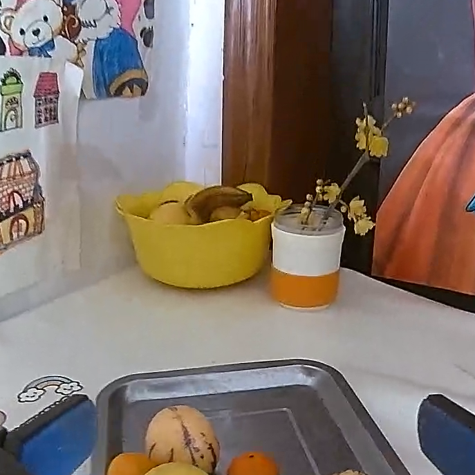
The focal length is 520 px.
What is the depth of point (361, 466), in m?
0.34
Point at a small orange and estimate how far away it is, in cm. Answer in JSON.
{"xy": [253, 474], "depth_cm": 30.3}
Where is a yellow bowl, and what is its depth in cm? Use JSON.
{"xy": [211, 256], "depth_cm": 58.5}
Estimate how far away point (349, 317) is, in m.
0.57
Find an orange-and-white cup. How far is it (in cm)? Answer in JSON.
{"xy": [303, 249], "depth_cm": 55.8}
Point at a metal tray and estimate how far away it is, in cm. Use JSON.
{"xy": [299, 411], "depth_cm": 40.4}
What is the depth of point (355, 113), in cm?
84.8
